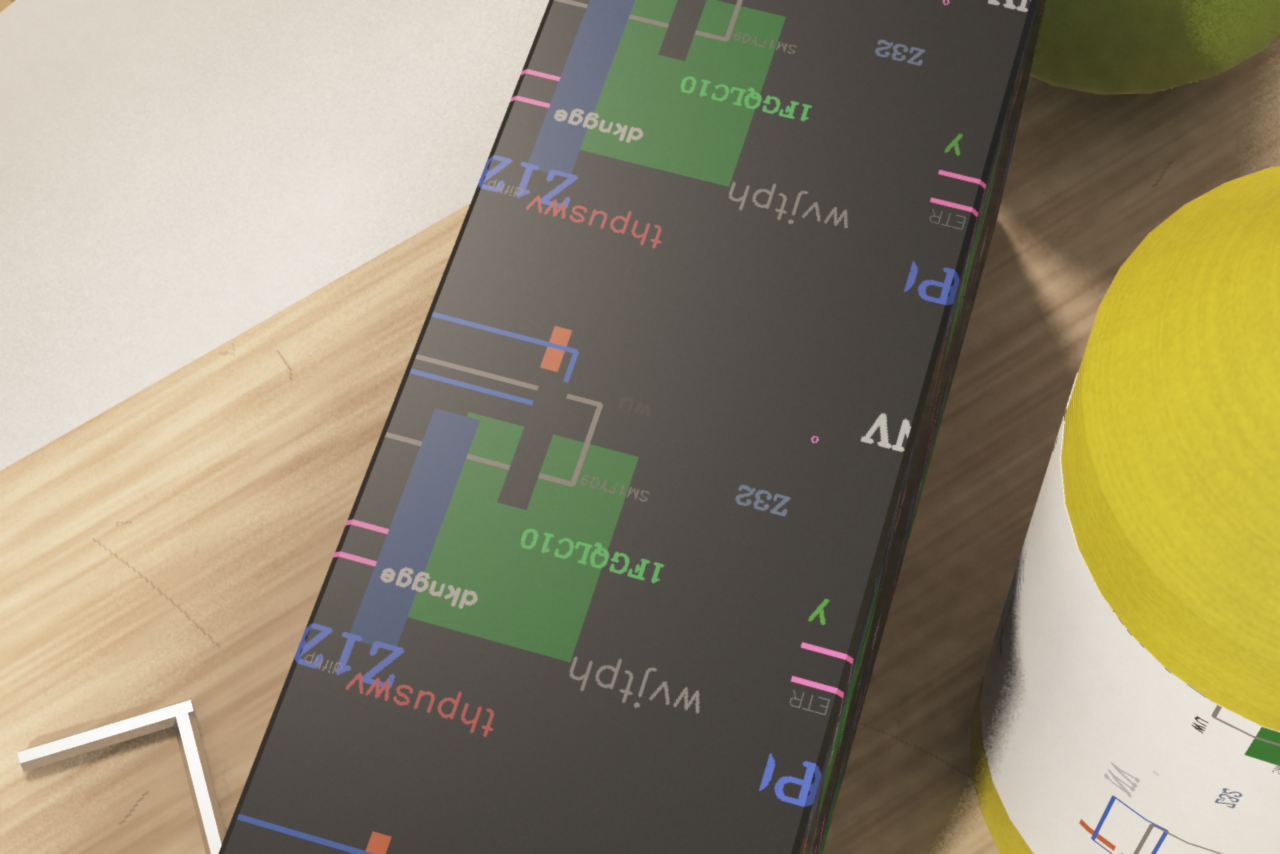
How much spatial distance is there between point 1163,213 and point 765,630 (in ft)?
0.547

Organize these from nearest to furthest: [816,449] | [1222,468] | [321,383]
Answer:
[1222,468]
[816,449]
[321,383]

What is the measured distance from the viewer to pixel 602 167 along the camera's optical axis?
30.5 cm

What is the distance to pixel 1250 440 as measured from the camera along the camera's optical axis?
0.250m

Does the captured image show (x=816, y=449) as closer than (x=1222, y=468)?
No

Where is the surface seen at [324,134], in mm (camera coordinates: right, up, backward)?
(-54, 50, -424)

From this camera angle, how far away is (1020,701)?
1.070ft

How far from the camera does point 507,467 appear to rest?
0.939 feet

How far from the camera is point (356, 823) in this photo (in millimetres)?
267

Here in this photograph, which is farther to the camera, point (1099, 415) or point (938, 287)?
point (938, 287)

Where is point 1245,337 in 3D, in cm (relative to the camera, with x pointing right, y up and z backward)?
(6.1, 0.9, -25.1)

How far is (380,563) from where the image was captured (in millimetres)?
281

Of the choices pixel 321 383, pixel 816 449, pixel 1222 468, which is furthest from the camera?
pixel 321 383

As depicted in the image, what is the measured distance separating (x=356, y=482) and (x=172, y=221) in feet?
0.196

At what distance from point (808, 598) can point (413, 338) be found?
143mm

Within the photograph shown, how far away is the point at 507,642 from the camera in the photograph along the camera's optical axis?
0.907 ft

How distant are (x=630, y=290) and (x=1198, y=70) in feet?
0.460

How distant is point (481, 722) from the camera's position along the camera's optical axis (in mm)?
272

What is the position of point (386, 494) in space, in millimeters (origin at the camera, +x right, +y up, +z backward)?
(-29, -8, -285)

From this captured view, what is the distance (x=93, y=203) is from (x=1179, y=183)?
0.184m

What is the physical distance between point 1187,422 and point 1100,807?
0.257 ft

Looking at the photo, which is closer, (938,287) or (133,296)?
(938,287)

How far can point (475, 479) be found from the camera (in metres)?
0.286
